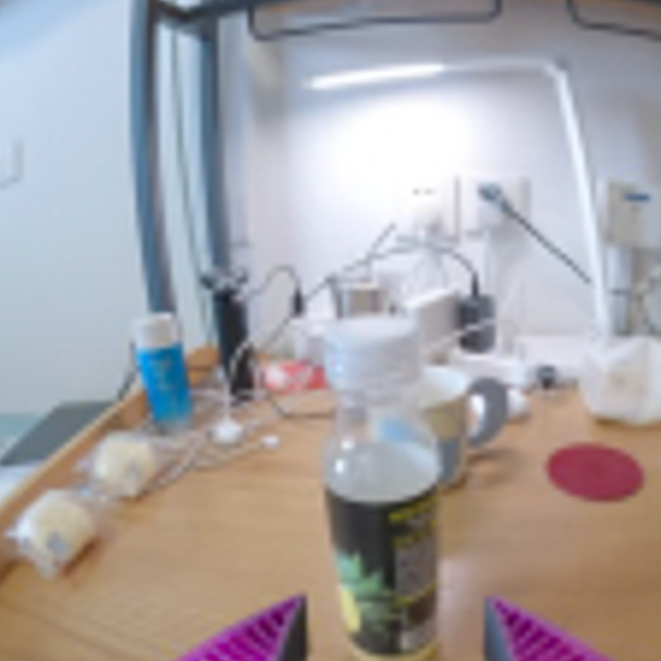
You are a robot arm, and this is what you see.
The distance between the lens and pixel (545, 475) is 57 cm.
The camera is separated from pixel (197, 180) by 88 cm.
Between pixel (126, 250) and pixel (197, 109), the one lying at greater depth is pixel (126, 250).
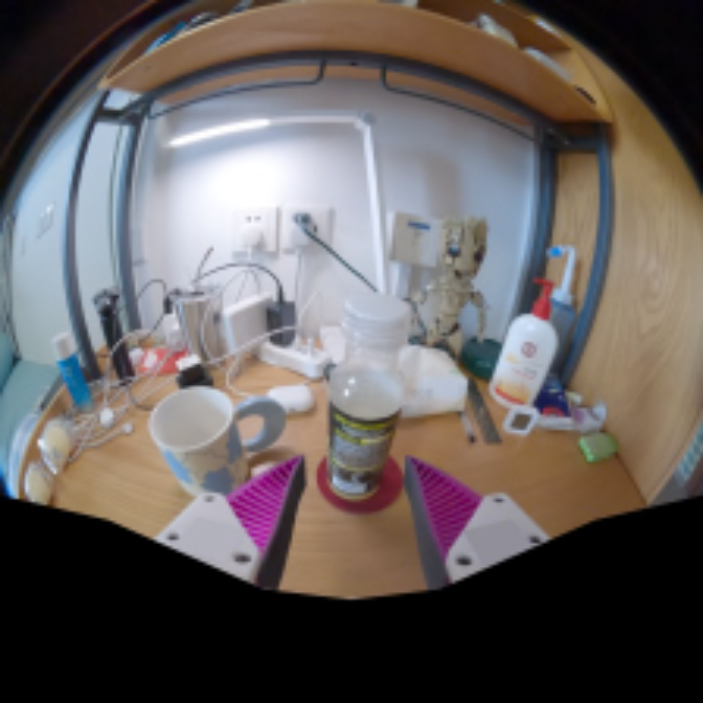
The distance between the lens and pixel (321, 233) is 52 cm.
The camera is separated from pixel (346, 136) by 43 cm.
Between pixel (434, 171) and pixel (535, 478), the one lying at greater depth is pixel (434, 171).
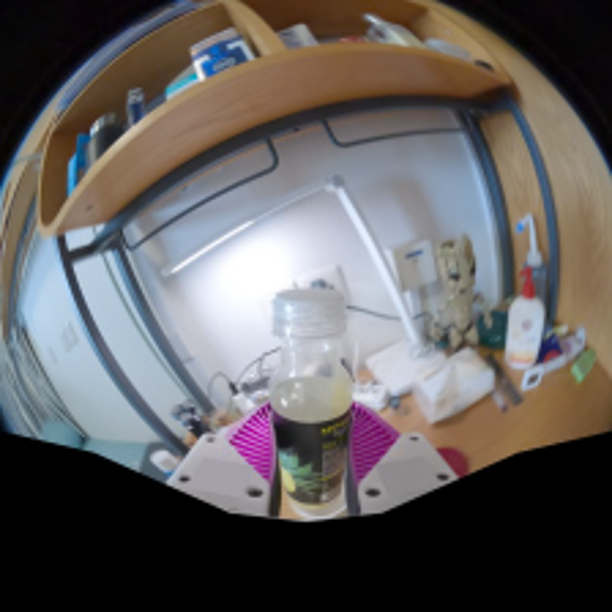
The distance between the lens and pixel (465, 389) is 35 cm.
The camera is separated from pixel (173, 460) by 34 cm.
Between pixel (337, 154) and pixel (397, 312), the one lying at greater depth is pixel (397, 312).
